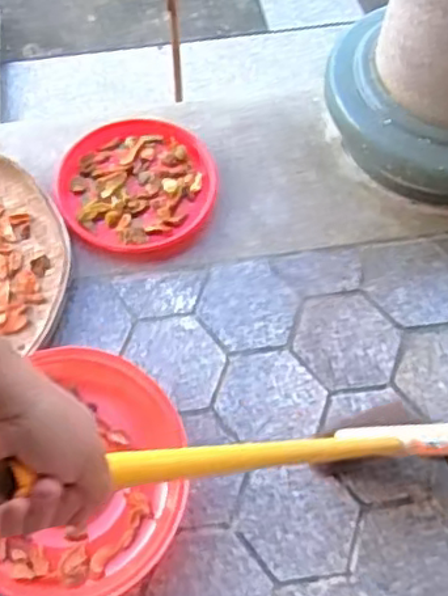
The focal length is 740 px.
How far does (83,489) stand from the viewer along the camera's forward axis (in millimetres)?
414

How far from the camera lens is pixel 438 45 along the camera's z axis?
120.0cm

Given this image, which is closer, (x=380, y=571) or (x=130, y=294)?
(x=380, y=571)

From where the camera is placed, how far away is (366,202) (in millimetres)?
1516

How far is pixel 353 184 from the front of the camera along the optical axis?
5.049 feet

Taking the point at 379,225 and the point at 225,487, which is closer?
the point at 225,487

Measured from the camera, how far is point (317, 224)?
1486 millimetres

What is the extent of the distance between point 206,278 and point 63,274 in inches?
10.71

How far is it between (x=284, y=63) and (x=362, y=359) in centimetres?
118.4

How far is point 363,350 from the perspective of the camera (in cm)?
135.9

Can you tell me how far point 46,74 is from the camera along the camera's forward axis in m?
2.196

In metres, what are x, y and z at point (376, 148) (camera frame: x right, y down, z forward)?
(0.280, -0.283, 1.381)

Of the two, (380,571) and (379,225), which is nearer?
(380,571)

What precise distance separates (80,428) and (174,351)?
36.92 inches

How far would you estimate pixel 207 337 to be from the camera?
1.359 m

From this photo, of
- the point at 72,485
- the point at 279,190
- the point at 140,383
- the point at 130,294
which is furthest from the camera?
the point at 279,190

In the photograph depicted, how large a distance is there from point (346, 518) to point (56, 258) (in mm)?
671

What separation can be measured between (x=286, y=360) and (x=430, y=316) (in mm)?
279

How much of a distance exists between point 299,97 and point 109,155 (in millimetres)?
464

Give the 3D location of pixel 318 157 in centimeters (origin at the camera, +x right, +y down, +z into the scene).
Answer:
(19.9, -30.4, 157.3)

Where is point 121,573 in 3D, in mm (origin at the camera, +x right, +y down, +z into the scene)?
(-158, 397, 1148)

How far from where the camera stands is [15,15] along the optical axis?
2331 millimetres

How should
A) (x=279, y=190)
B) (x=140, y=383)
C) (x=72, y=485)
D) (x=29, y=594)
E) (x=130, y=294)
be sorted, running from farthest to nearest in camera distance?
(x=279, y=190)
(x=130, y=294)
(x=140, y=383)
(x=29, y=594)
(x=72, y=485)
